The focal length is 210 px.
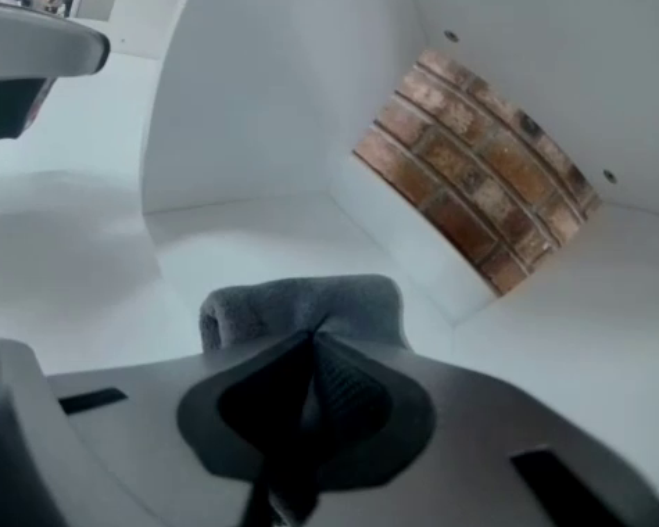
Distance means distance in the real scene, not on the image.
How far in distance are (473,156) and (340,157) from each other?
0.637 feet

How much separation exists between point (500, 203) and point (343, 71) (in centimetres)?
27.4

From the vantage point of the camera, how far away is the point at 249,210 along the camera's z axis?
182mm

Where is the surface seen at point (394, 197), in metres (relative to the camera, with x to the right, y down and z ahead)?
(0.081, -0.079, 0.242)

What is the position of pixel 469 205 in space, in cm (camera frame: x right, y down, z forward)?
(20.8, -7.8, 27.0)

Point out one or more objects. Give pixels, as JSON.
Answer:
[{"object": "grey cloth", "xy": [298, 298]}]

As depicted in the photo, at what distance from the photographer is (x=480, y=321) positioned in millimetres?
218

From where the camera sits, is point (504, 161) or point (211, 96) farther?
point (504, 161)

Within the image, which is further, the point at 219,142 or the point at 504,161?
the point at 504,161

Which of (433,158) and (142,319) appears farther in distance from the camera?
(433,158)

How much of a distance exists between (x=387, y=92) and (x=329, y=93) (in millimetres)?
97

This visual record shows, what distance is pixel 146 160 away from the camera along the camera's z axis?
81mm

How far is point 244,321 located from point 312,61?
17.0 cm

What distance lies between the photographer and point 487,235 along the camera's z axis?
272 mm

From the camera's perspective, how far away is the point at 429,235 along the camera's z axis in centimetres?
24.0

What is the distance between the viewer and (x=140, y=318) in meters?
0.096

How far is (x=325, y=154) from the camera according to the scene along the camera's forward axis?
0.697ft

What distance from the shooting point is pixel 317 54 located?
0.314ft
